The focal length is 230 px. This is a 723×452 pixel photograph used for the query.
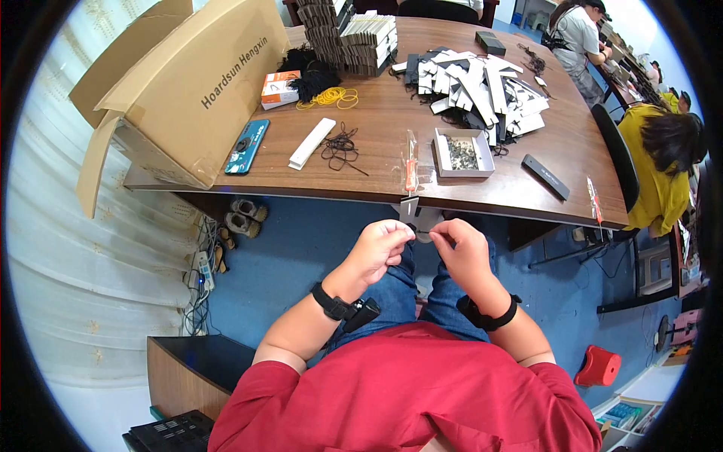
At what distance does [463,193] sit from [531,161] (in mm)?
190

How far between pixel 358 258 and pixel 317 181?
0.597 feet

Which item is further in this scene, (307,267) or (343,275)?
(307,267)

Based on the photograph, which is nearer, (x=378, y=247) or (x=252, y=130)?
(x=378, y=247)

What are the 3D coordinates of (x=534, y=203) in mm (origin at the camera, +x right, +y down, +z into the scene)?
(341, -30, 364)

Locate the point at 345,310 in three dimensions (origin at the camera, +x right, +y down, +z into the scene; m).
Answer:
(-0.023, 0.137, 0.327)

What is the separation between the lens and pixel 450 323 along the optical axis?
453 millimetres

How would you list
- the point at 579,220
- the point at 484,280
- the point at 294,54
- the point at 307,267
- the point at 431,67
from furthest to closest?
the point at 307,267 → the point at 294,54 → the point at 431,67 → the point at 579,220 → the point at 484,280

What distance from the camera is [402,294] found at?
522 millimetres

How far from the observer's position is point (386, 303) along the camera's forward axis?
0.496 meters

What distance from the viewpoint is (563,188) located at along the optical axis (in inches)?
14.00

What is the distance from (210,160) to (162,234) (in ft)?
2.770

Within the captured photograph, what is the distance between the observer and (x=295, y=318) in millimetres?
327

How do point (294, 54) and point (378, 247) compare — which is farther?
point (294, 54)

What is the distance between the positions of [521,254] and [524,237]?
0.099 m

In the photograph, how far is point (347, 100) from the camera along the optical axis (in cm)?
50.6

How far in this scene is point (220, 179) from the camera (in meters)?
0.481

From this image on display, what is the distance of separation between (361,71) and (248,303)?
1.211 meters

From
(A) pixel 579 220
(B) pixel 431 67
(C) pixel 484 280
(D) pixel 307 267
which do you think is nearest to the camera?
(C) pixel 484 280

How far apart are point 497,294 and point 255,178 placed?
19.76 inches

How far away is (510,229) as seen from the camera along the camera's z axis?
40.81 inches

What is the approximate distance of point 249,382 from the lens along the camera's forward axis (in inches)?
8.28

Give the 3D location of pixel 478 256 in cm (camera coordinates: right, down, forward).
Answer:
(16.3, 5.3, 29.1)
